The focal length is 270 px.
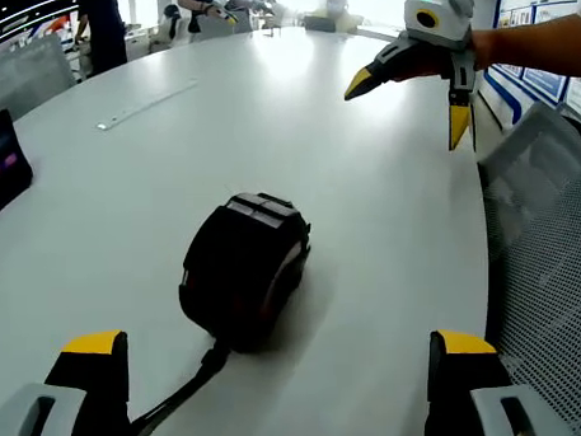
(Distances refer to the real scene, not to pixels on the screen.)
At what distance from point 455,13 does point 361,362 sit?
340mm

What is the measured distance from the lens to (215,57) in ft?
2.493

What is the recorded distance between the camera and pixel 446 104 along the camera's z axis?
56.5cm

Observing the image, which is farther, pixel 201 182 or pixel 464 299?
pixel 201 182

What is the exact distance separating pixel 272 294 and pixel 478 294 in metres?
0.197

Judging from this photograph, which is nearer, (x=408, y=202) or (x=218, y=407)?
(x=218, y=407)

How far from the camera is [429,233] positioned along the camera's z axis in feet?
0.815

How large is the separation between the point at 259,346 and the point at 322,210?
145mm

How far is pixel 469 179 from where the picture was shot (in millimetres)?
322

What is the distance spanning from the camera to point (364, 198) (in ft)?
0.920

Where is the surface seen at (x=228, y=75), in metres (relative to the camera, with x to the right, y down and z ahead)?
(-0.156, -0.356, 0.593)

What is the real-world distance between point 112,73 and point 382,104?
93.2 centimetres

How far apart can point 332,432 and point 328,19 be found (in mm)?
2186

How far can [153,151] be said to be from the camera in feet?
1.080

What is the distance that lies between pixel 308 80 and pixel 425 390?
627 mm

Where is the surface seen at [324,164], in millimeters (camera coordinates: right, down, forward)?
(42, -65, 321)

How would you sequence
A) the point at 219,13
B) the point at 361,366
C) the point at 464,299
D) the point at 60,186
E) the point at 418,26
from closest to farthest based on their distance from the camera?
1. the point at 361,366
2. the point at 464,299
3. the point at 418,26
4. the point at 60,186
5. the point at 219,13

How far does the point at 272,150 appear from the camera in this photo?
13.28 inches

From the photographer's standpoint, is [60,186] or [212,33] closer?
[60,186]

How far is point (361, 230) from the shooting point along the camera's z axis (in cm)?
24.8

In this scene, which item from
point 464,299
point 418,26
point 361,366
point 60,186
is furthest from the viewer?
point 60,186

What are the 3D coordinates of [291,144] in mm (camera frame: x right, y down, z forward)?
(2, -99, 352)

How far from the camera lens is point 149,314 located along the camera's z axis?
0.175m
